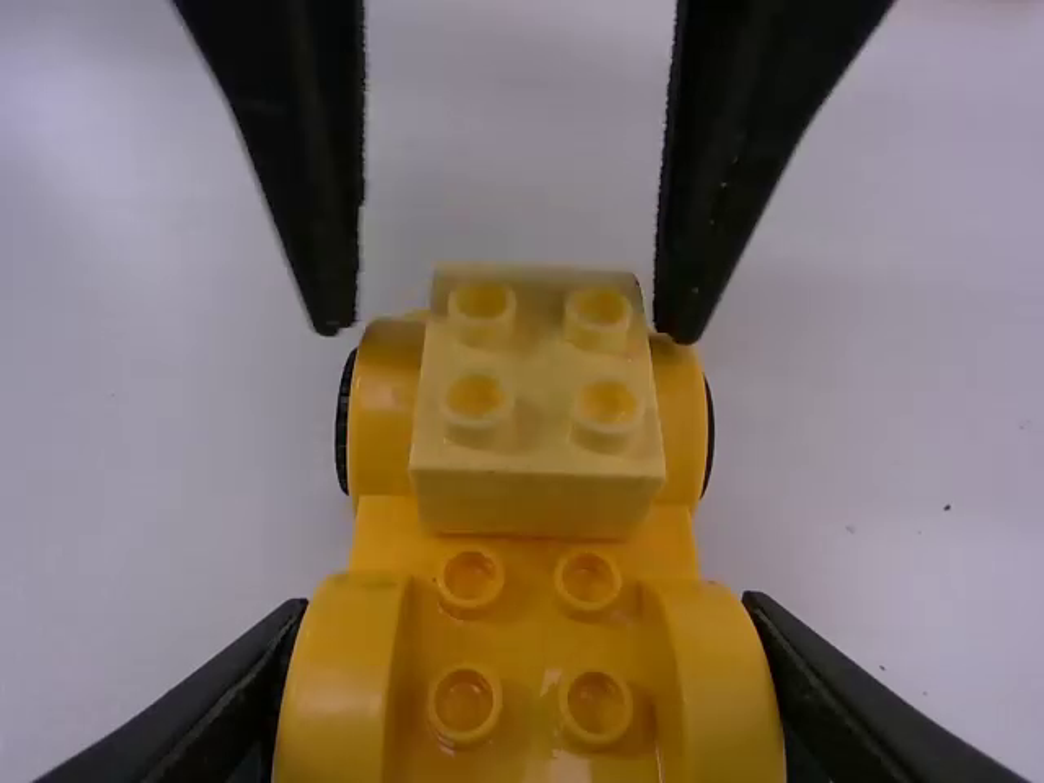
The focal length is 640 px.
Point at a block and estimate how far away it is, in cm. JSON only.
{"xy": [539, 441], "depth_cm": 8.2}
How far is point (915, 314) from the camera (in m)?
0.16
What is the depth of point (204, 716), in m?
0.06
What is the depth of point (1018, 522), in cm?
12.6
